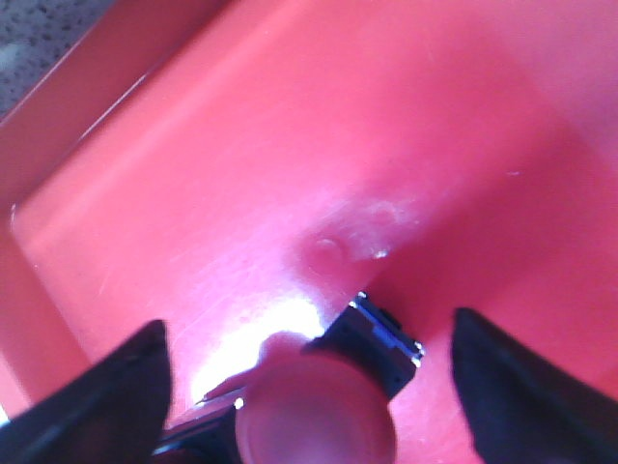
<question>Range to the spot at pixel (566, 37)? I need it in mm. No need to be exact.</question>
<answer>approximately 163 mm</answer>
<question>What distance separates the spot at pixel (476, 241) from the camera? I need it in mm. No need to be exact.</question>
<answer>approximately 171 mm</answer>
<question>Estimate how far from the lens the spot at pixel (516, 173) is. I need it in mm. No need to be exact.</question>
<answer>approximately 167 mm</answer>
<question>How far away does the spot at pixel (504, 439) sit from the point where this was shot? I need it in mm. No need to be exact.</question>
<answer>approximately 88 mm</answer>
<question>Can you measure the spot at pixel (476, 241) to the spot at pixel (516, 173)? I need it in mm. No need to be exact.</question>
<answer>approximately 27 mm</answer>
